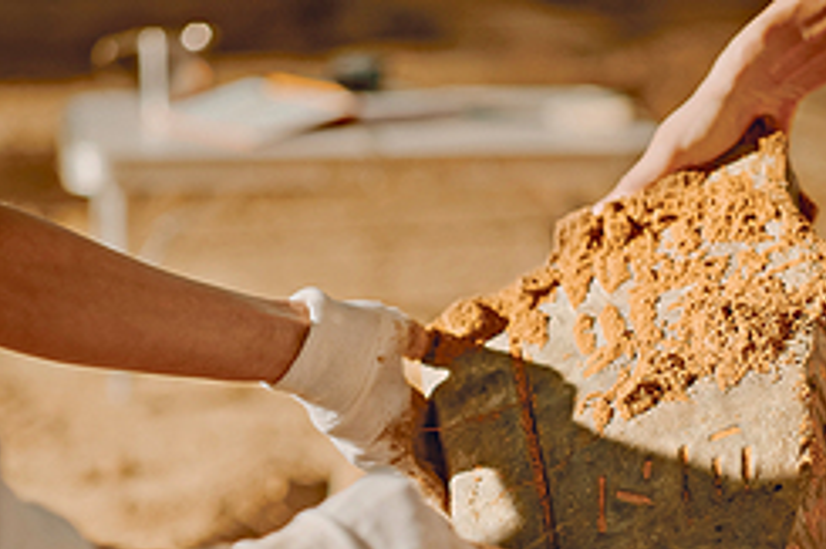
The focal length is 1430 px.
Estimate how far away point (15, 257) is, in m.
1.00
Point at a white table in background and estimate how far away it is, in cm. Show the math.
Pixel: (311, 156)
Edge pixels: (62, 170), (649, 122)
Size in the image = √((649 - 62)² + (170 - 122)²) = 589 px
True size ≈ 97.1 cm
Depth = focal length · true size / size in the image = 1430 · 97.1 / 589 = 235.7 cm
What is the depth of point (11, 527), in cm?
71.3
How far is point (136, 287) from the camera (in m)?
1.04
